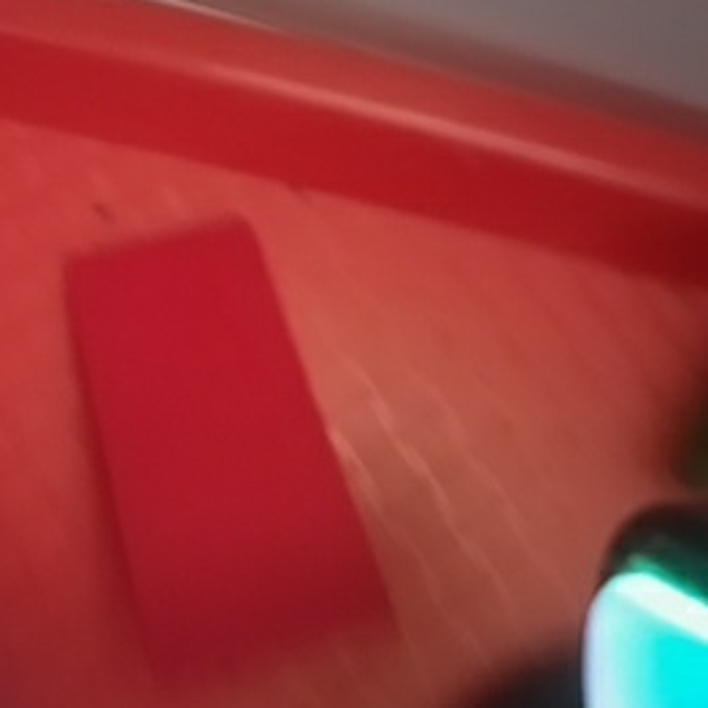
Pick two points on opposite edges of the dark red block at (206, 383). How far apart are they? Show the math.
Actual size ≈ 6.3 cm
Edges: (171, 240), (273, 648)
Apparent size = sqrt((273 - 171)^2 + (648 - 240)^2) = 421 px
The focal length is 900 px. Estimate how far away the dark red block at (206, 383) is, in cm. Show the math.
Depth = focal length * actual size / apparent size = 900 * 6.3 / 421 = 13.5 cm
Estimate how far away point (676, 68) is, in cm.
14.7
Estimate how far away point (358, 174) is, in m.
0.150
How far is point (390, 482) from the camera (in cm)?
14.0
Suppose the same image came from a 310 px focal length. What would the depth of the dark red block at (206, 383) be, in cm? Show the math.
Depth = focal length * actual size / apparent size = 310 * 6.3 / 421 = 4.6 cm
